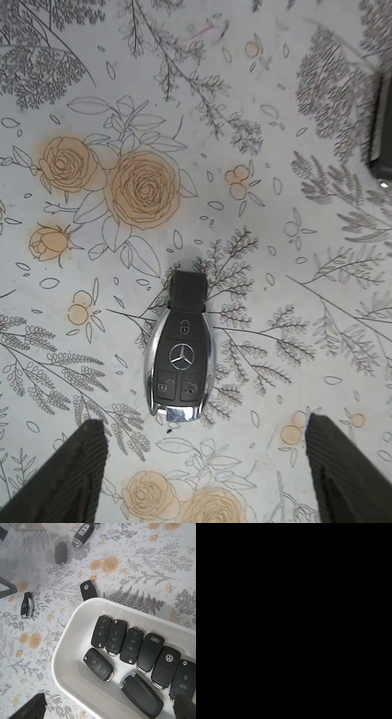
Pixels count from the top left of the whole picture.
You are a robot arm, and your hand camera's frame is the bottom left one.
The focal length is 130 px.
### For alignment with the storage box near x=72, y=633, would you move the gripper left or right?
left

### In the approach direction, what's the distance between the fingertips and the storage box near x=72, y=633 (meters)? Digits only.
0.171

